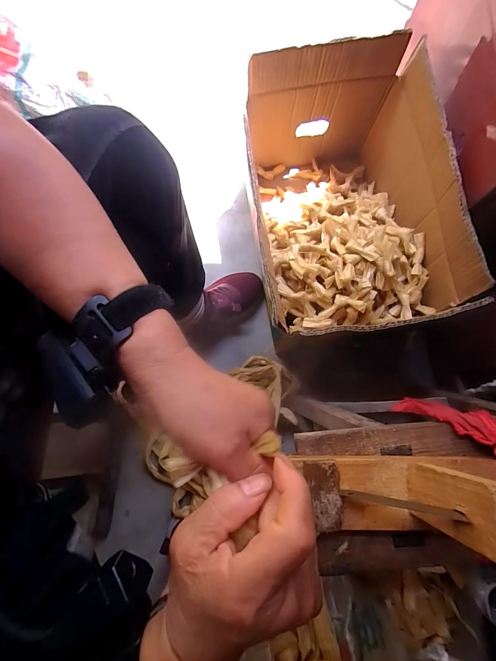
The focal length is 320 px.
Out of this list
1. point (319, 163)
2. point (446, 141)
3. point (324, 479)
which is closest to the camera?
point (324, 479)

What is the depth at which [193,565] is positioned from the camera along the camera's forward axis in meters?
0.165

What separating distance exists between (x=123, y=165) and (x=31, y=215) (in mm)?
110

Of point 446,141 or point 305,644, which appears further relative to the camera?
point 446,141

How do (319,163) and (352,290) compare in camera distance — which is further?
(319,163)

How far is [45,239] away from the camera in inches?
7.94

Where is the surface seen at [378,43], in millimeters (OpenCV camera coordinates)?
(208, -457, 527)

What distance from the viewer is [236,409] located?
0.656 feet

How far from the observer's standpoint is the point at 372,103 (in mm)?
641

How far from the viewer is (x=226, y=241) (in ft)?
2.478

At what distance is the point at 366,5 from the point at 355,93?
0.792 meters

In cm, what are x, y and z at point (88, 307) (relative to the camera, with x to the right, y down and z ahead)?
(-10.2, -1.4, 20.5)

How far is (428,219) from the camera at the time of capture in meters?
0.556

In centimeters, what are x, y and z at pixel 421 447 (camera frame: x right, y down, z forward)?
(17.0, 11.4, 31.2)

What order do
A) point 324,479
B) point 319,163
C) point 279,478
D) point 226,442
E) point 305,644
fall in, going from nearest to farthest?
point 279,478, point 226,442, point 324,479, point 305,644, point 319,163

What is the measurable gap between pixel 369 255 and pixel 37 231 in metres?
0.452

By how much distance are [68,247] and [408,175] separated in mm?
629

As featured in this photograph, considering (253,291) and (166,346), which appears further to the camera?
(253,291)

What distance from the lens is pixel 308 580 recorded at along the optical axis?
6.72 inches

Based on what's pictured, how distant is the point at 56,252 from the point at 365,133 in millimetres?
724

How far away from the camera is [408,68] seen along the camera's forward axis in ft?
1.820

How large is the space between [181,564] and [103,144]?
306 mm

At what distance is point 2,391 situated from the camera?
0.305m
